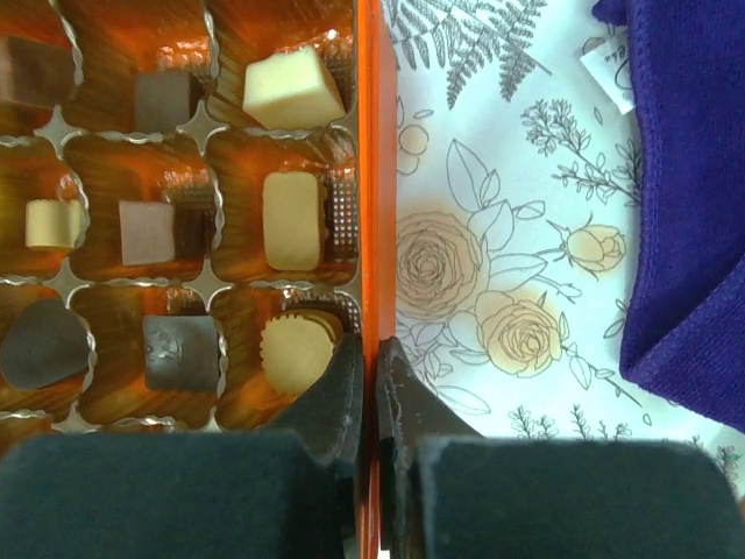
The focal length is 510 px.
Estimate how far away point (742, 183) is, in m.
0.150
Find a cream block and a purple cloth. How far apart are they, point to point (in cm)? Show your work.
Cream block: pixel (290, 87), depth: about 14.4 cm
Purple cloth: pixel (743, 344), depth: about 14.6 cm
Difference in the image plane: about 15.2 cm
Depth difference = 14.6 - 14.4 = 0.2 cm
Straight-line distance = sqrt(difference in the image plane^2 + depth difference^2) = sqrt(15.2^2 + 0.2^2) = 15.2 cm
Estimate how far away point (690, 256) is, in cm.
16.0
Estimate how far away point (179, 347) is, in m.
0.156
